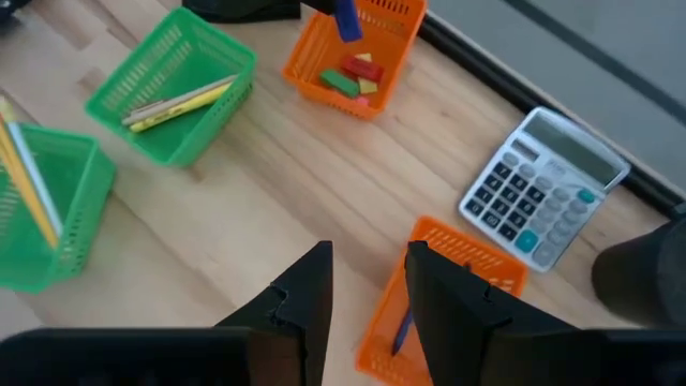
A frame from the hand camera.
Are the gripper and the red eraser located at (x=368, y=70) aligned to within 1 inch?
no
Determine whether the green eraser located at (x=332, y=76) is within 22 inches of the end-effector fingertips.
yes
What's the horizontal offset of the orange bin located at (x=401, y=369) from the tool tip in this view in inches? No need to be exact.
right 2 inches
What move in the gripper's own frame would carry the fingertips to the pen bin located at (x=187, y=55) in inches? No need to be exact.
left 8 inches / up 3 inches / forward 14 inches
Quick one: depth of the orange bin located at (x=401, y=369) in inches? No need to be exact.
roughly 13 inches
up or down in the picture so the gripper points at the orange bin located at (x=401, y=369)
down
